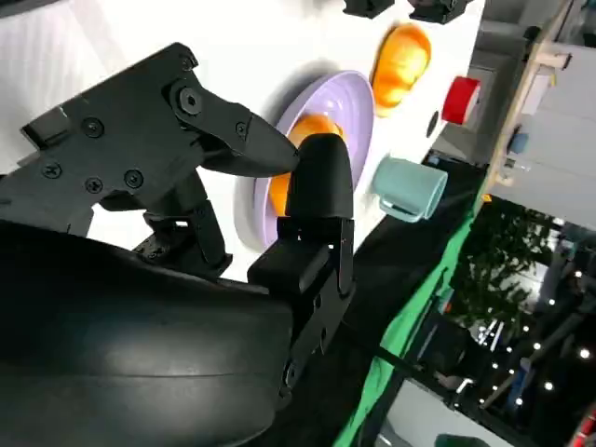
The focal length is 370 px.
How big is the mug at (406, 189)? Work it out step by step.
Actual size: about 11.3 cm
Endpoints: (374, 179), (439, 201)
Apparent size = sqrt((439 - 374)^2 + (201 - 179)^2) = 69 px
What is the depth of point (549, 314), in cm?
372.8
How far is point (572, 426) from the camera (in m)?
3.474
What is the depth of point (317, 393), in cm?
88.7
